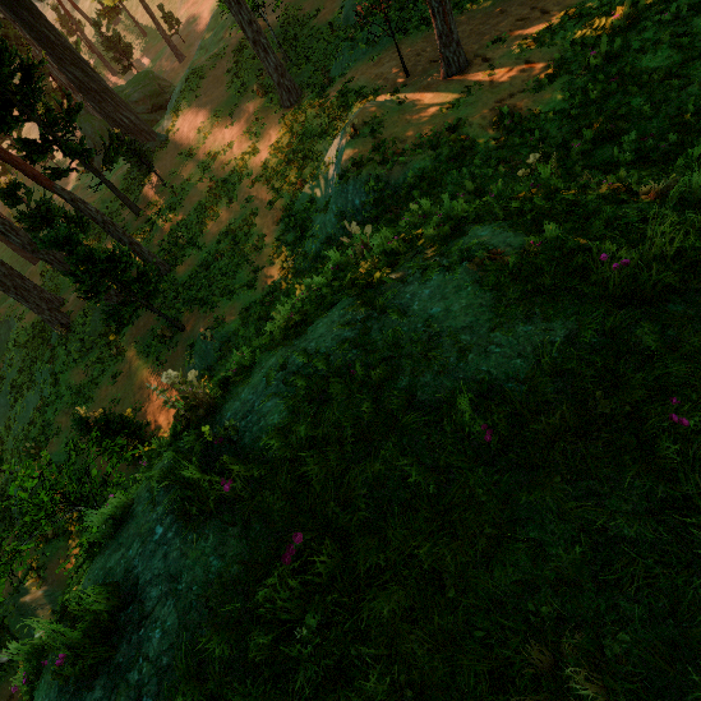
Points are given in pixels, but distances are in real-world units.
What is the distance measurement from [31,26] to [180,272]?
16.4 m

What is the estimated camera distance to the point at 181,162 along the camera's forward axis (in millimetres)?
26263

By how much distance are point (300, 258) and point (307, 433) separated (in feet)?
38.3

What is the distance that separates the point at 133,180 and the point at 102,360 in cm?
1663

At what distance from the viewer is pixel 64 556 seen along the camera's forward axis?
14.8 m

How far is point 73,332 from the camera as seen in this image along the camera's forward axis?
2115cm

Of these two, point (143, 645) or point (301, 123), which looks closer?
point (143, 645)

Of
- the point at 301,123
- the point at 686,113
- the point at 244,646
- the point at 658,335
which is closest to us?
the point at 244,646

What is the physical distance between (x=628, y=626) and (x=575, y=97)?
1153cm

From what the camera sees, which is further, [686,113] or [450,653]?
[686,113]

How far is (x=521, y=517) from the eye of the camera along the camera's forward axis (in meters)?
2.35

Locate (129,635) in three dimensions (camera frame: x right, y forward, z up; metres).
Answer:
(-1.68, 2.97, -2.16)

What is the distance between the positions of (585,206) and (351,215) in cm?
939

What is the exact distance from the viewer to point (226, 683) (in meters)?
2.42

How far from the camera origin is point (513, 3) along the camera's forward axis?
48.3 ft

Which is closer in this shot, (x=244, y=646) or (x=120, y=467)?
(x=244, y=646)

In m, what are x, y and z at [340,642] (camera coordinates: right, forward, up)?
(-0.06, 2.24, -1.65)

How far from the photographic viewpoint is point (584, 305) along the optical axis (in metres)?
3.36

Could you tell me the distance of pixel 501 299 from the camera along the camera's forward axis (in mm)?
3613

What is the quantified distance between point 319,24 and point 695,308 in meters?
28.7

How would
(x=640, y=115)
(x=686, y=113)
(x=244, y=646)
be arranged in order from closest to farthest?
(x=244, y=646), (x=686, y=113), (x=640, y=115)

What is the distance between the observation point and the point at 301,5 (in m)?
26.9

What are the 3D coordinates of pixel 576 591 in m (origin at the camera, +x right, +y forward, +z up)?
(1.12, 2.03, -1.20)
